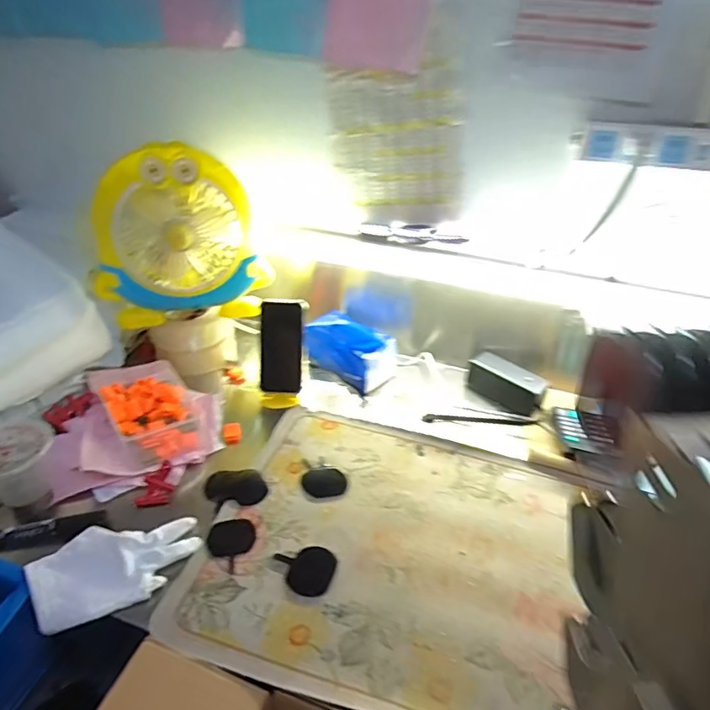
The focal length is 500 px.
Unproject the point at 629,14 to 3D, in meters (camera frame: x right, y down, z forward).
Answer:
(0.338, -0.419, 0.619)

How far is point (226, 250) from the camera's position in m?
0.912

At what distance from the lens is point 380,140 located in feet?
2.606

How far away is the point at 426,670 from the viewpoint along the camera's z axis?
48.7 cm

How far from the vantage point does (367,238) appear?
35.02 inches

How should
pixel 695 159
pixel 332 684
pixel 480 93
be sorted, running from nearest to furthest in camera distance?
pixel 332 684 → pixel 695 159 → pixel 480 93

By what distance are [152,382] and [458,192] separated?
56.7 centimetres

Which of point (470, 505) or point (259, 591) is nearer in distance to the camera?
point (259, 591)

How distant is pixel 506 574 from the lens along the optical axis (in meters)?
0.569

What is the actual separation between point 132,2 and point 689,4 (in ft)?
4.516

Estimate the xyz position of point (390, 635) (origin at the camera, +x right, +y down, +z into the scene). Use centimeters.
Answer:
(3.6, 28.4, 51.3)

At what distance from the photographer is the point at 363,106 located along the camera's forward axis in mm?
772

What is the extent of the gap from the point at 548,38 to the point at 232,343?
26.58 inches

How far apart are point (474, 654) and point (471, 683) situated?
27 mm

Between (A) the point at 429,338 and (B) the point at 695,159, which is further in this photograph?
(A) the point at 429,338

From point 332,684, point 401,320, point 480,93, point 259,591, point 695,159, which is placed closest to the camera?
point 332,684

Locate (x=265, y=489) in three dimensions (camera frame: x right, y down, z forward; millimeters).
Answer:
(-117, 174, 656)

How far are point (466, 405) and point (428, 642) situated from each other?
0.447m

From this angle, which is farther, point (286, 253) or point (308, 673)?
point (286, 253)

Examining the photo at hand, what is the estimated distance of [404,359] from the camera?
92.4 cm

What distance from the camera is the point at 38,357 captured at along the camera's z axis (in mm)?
654

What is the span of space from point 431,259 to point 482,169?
0.198 metres

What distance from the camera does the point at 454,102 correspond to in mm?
740
